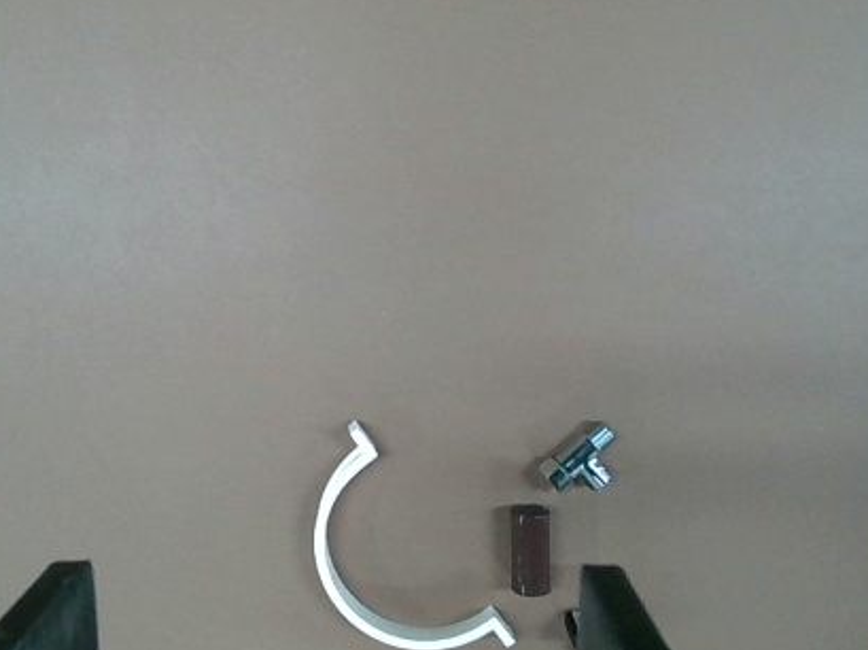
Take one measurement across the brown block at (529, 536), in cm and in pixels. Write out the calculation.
Actual span ~ 6.6 cm
Edges: (529, 504), (529, 595)
Span in pixels = 595 - 504 = 91 px
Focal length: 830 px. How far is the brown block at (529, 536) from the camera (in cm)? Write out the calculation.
Depth = focal length * actual span / span in pixels = 830 * 6.6 / 91 = 60.2 cm
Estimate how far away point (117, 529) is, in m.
0.616
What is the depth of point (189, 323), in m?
0.610
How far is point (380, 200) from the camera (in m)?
0.609
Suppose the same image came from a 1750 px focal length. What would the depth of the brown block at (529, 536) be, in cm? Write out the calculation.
Depth = focal length * actual span / span in pixels = 1750 * 6.6 / 91 = 126.9 cm
